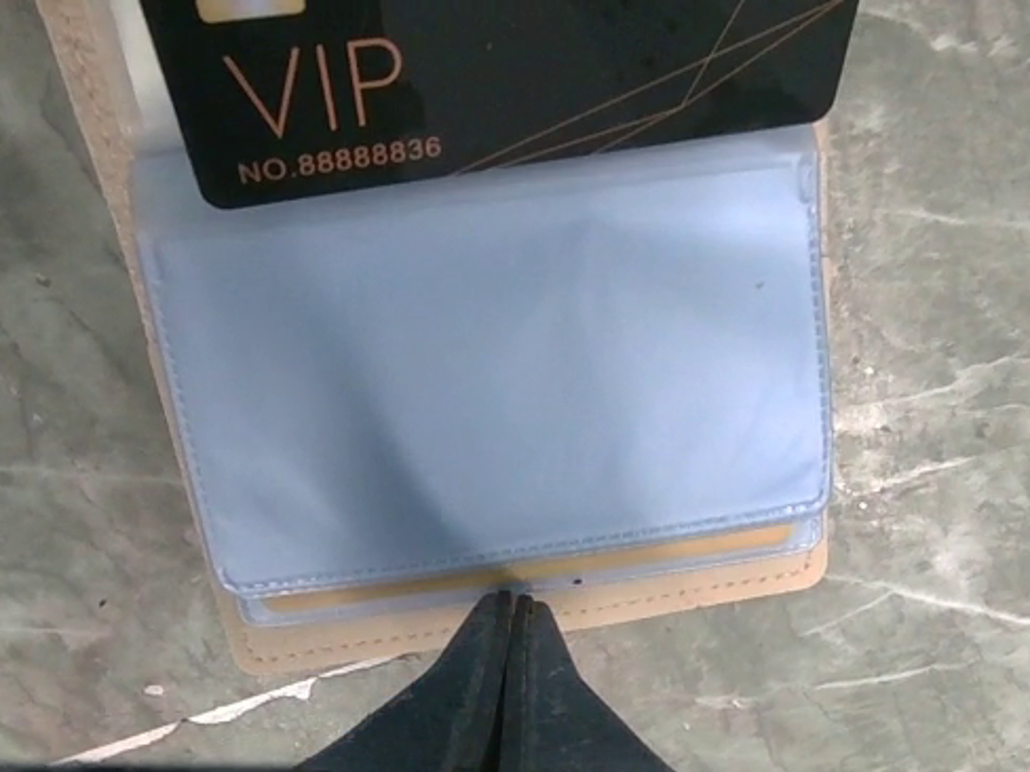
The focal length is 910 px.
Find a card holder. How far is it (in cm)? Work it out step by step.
Location: (494, 359)
Edge pixels: (168, 377), (824, 346)
Span in the image = sqrt((824 - 168)^2 + (377 - 346)^2) = 657 px
True span: about 9.4 cm
Distance = focal length * true span / span in the image = 910 * 9.4 / 657 = 13.0 cm
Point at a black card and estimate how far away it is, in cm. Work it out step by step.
Location: (364, 93)
Edge pixels: (174, 104), (830, 104)
Span in the image = 830 - 174 = 656 px
True span: about 8.2 cm
Distance = focal length * true span / span in the image = 910 * 8.2 / 656 = 11.4 cm
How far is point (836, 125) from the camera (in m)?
0.137
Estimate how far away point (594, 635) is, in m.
0.166
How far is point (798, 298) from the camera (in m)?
0.132
